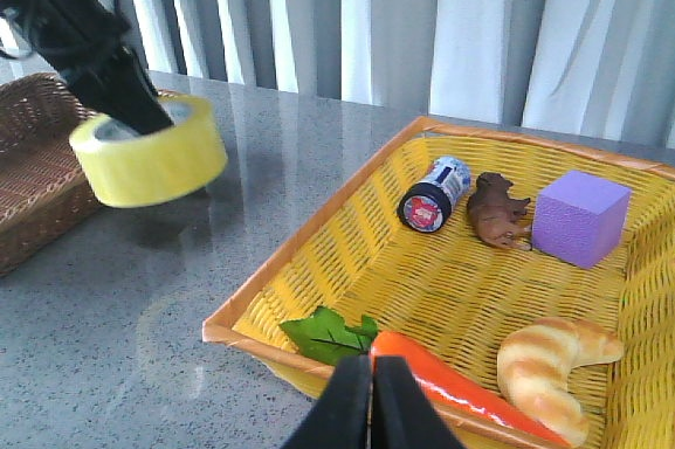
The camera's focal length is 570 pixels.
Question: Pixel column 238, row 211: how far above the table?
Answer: It's 0.0 centimeters up.

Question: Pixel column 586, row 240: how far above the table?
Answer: It's 4.0 centimeters up.

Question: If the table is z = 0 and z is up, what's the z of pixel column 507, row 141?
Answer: It's 6.5 centimeters up.

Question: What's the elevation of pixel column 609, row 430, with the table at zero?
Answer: Its height is 2.0 centimeters.

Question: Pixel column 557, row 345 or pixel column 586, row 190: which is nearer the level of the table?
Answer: Pixel column 557, row 345 is lower.

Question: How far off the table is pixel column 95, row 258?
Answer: It's 0.0 centimeters up.

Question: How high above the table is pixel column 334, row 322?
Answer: It's 6.1 centimeters up.

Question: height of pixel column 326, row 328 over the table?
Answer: It's 6.1 centimeters up.

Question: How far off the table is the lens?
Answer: The camera is at 33.3 centimeters.

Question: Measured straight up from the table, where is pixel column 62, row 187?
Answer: Its height is 6.5 centimeters.

